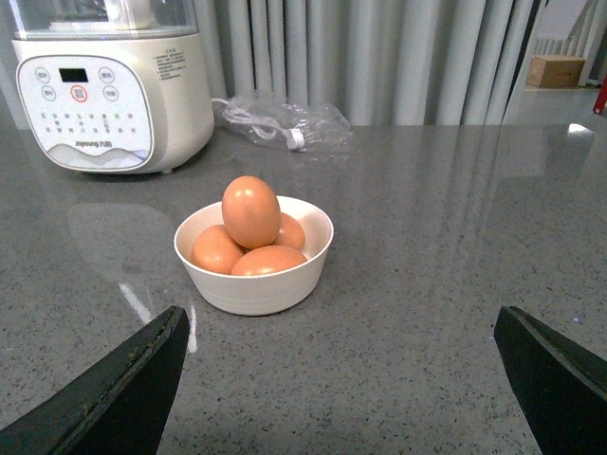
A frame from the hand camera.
[request] Find the distance between pixel (489,292) and pixel (103,104). Report lengths in inches.
[reply] 17.4 inches.
[request] In three-dimensional space, how far apart are pixel (485,18) and pixel (218,249) (inches)?
[reply] 25.4 inches.
[request] Please determine how far apart pixel (51,228) and pixel (501,438) are. Report lengths in inches.
[reply] 17.0 inches.
[request] Does pixel (489,292) lie beyond 6.1 inches of the camera? Reply YES or NO.
[reply] YES.
[request] Estimate the distance between the camera and pixel (485,18). Report lengths in inches.
[reply] 25.2 inches.
[request] Please report the distance between the lens and pixel (51,228). Report lengths in inches.
[reply] 15.4 inches.
[request] Camera-to-pixel (65,323) range (inches)?
[reply] 10.6 inches.
[request] Of pixel (501,438) and pixel (218,249), which sits deeper in the scene?
[reply] Pixel (218,249).
